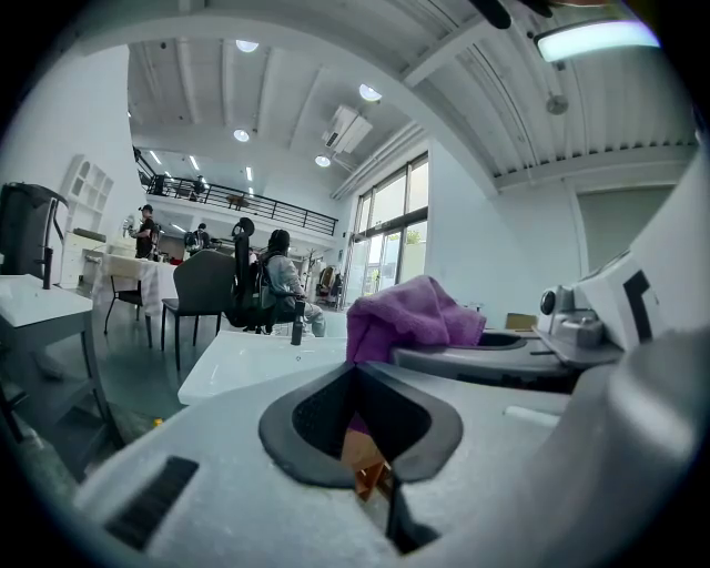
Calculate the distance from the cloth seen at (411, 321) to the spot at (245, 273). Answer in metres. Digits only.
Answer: 1.42
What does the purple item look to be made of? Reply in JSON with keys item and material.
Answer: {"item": "purple cloth", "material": "soft, fluffy fabric"}
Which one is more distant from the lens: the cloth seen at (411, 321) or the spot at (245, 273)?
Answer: spot at (245, 273)
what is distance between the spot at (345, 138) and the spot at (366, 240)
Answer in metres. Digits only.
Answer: 3.26
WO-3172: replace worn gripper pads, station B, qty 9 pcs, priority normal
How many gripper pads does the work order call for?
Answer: 9 pcs
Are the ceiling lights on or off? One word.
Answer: On
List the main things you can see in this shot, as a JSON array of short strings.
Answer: ["purple cloth", "chairs", "table with a light cover", "people", "white shelf unit", "tall windows", "balcony railing", "ceiling lights"]
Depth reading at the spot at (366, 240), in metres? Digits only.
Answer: 5.35
